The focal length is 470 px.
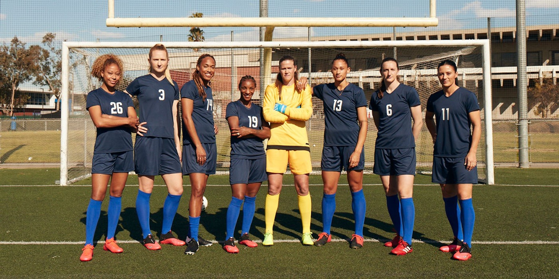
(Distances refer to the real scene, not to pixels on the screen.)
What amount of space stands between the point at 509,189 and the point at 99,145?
24.0ft

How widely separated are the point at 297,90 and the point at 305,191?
1.07m

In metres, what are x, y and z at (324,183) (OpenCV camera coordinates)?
(0.48, 0.48, 5.00)

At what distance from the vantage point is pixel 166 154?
15.3 ft

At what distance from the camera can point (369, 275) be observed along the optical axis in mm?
3805

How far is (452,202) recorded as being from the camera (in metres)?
4.75

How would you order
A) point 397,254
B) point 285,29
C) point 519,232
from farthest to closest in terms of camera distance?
point 285,29, point 519,232, point 397,254

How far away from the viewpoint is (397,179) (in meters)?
4.76

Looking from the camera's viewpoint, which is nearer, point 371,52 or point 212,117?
point 212,117

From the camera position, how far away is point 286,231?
5500 mm

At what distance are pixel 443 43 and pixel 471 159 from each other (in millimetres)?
5476

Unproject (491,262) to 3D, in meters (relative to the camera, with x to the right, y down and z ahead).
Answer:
(1.89, 1.10, 4.17)

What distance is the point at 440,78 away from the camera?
4570mm

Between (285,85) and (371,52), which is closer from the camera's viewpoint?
(285,85)

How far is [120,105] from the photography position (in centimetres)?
456

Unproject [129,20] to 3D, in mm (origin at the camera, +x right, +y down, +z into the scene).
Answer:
(-2402, -1910, 7453)

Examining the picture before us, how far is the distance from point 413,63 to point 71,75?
8.22 m

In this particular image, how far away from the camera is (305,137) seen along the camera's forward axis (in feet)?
16.0

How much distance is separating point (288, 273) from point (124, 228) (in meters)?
2.59

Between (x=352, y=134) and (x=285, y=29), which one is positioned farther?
(x=285, y=29)

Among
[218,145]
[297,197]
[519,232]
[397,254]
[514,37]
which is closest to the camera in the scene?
[397,254]

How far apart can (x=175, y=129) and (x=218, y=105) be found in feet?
13.7

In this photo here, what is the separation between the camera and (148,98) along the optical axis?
15.1 feet
